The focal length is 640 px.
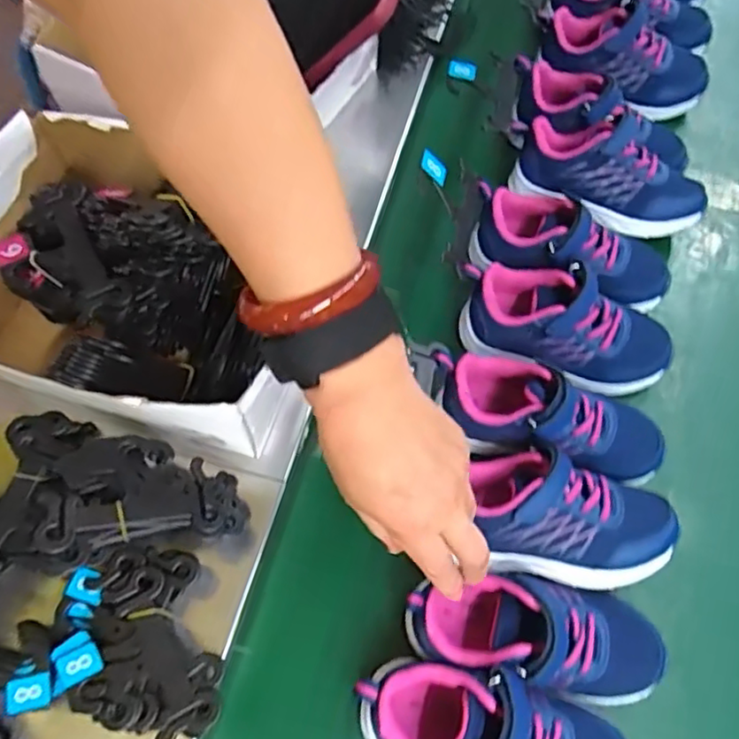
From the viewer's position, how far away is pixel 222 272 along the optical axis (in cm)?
45.7

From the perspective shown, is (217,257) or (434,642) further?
(217,257)

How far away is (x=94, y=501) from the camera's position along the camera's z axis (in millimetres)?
401

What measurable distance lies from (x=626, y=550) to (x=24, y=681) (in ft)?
1.223

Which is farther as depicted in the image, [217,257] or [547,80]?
[547,80]

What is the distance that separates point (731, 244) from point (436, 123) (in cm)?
29.8

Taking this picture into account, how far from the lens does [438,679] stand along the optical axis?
36.6 centimetres

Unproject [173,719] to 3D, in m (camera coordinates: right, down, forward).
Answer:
(-0.111, 0.201, 0.361)

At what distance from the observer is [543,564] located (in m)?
0.406

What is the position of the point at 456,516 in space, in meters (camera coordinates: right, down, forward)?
(0.046, 0.077, 0.324)

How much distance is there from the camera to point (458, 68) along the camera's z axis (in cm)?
58.7

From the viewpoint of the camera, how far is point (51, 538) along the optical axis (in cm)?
38.2

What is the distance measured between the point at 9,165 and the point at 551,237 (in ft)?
1.289

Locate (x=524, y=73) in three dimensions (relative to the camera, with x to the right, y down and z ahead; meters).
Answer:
(0.146, -0.271, 0.607)

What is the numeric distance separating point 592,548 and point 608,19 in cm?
51.0

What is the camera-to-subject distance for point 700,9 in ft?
2.202

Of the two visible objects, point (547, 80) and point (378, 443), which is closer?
point (378, 443)

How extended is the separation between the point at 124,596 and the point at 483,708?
227 mm

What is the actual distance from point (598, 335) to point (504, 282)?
86mm

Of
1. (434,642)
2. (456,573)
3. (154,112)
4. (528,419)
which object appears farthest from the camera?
(528,419)

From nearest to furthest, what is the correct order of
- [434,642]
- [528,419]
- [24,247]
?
1. [434,642]
2. [528,419]
3. [24,247]

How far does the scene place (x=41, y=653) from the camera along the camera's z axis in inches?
15.17

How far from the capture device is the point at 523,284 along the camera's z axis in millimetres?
507
